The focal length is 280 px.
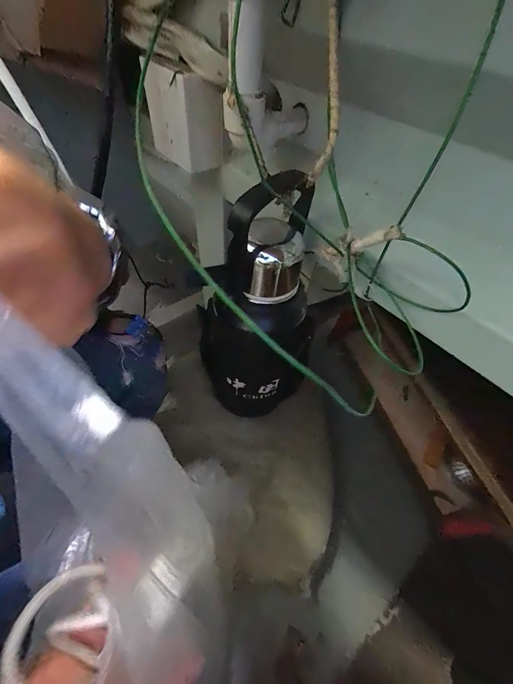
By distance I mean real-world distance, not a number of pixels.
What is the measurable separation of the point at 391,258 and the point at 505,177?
0.082 meters

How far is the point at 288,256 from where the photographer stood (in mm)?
245

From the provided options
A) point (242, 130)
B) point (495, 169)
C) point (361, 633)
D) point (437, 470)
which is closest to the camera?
point (495, 169)

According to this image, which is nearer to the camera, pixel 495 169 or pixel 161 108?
pixel 495 169

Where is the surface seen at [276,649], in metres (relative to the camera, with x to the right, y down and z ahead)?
(0.029, 0.449, 0.415)

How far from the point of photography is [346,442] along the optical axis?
52.8 centimetres

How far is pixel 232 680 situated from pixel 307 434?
343mm

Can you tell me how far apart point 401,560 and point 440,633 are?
9.3 cm

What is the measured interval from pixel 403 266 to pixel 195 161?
0.893 feet

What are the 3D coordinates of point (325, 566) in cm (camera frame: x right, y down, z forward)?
(11.2, 36.8, 46.6)

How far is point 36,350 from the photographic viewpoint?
9.4cm

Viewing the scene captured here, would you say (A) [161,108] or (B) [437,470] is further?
(B) [437,470]

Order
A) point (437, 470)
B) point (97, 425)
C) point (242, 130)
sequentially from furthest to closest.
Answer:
point (437, 470), point (242, 130), point (97, 425)

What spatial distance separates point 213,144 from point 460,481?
2.184 feet

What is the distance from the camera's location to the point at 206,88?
276mm

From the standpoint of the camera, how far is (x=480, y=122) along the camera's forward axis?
0.171 metres

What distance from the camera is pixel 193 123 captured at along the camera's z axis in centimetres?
31.1

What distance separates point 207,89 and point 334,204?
6.71 inches

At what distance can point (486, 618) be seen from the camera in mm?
435

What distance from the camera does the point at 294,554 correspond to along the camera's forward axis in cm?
39.9

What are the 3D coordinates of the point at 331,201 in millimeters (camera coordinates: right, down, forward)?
(67, -127, 257)

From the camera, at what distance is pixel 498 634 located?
1.376 feet
